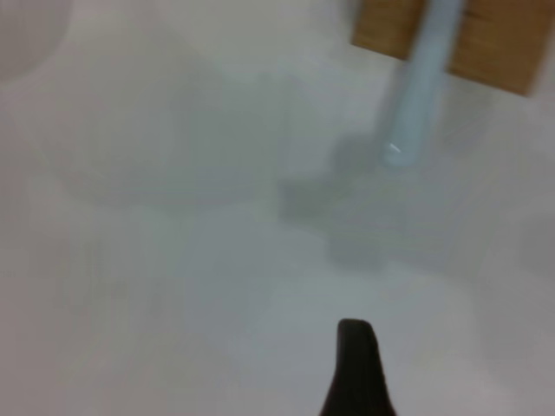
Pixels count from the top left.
<question>What is the distance between the camera and the surface at (153, 270)? Reply in plain English.</question>
<answer>Around 26.4 cm.</answer>
<question>I'd like to know which is nearer the camera: the surface at (168, 393) or the surface at (486, 79). Reply in plain English.</question>
<answer>The surface at (486, 79) is closer to the camera.</answer>
<question>Find the distance between the surface at (553, 355) and the camera. Reply in plain English.</question>
<answer>24.8 cm, roughly.</answer>
<question>Is the surface at (431, 310) in excess of 43 cm from the lens?</question>
<answer>nope</answer>
